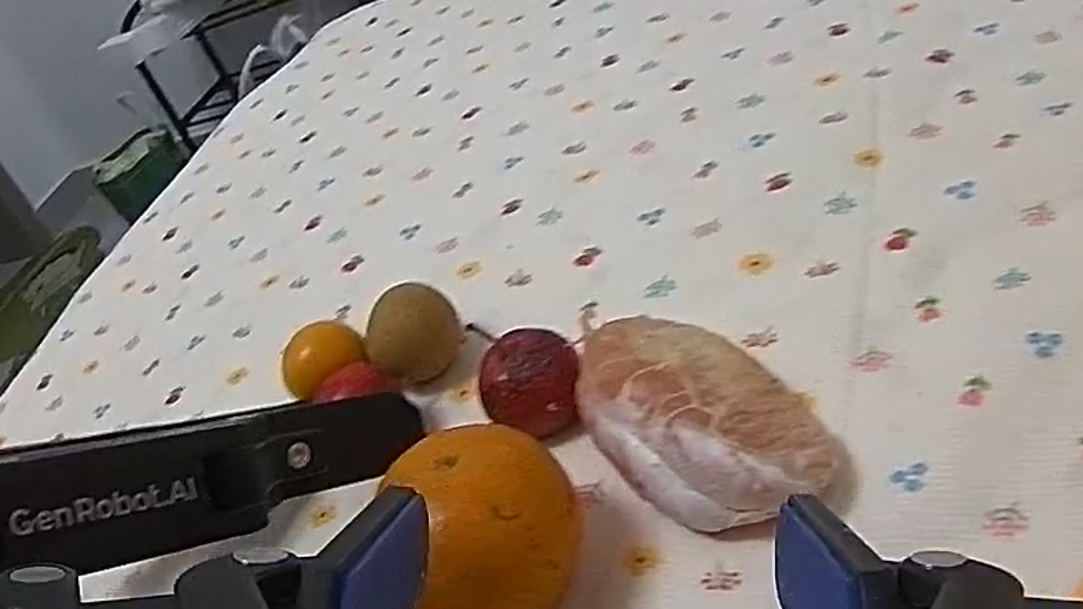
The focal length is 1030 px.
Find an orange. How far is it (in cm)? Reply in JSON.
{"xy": [496, 496], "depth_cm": 18.2}
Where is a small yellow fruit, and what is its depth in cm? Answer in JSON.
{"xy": [320, 347], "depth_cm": 26.0}
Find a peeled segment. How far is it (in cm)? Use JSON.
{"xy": [694, 422], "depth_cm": 19.4}
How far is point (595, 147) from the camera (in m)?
0.33
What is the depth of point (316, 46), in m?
0.52
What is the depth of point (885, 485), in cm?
19.0
